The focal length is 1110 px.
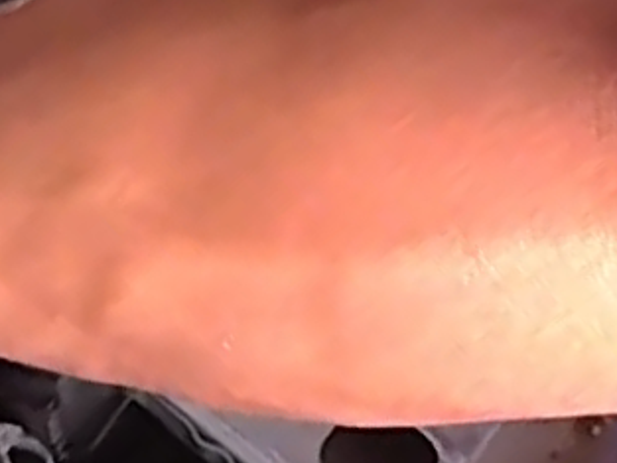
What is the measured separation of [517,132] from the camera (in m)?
0.16

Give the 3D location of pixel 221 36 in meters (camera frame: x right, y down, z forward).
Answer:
(-0.015, -0.033, 0.187)

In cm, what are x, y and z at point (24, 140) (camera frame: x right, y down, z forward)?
(-5.3, -1.7, 20.1)

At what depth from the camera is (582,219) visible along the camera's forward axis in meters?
0.16

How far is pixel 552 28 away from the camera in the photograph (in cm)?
17.1

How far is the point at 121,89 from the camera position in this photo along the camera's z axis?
0.19 m

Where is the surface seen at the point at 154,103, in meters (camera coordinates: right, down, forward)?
(-0.026, -0.022, 0.187)

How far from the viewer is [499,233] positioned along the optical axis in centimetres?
16.1

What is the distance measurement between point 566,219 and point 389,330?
32 millimetres

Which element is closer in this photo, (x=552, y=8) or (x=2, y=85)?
(x=552, y=8)

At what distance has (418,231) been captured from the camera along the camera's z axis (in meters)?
0.17

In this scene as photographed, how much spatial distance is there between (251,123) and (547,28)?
0.05 m

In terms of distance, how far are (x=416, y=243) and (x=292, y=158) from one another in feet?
0.08

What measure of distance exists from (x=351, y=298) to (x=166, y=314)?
37mm

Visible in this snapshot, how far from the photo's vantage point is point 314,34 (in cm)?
18.2

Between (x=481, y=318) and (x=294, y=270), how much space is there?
29 mm

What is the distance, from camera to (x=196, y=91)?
0.18 m

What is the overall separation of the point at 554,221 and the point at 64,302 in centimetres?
9.3

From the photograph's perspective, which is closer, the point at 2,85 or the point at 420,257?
the point at 420,257

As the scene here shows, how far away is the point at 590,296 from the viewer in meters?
0.16
